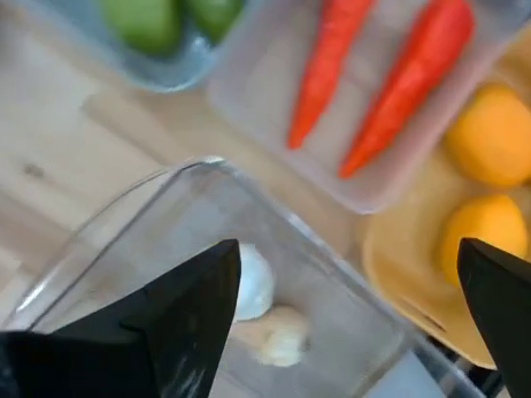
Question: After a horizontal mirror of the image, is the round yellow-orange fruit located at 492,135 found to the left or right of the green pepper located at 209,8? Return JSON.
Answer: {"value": "left"}

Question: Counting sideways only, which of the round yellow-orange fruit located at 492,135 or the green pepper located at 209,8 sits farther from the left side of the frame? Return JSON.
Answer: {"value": "the round yellow-orange fruit"}

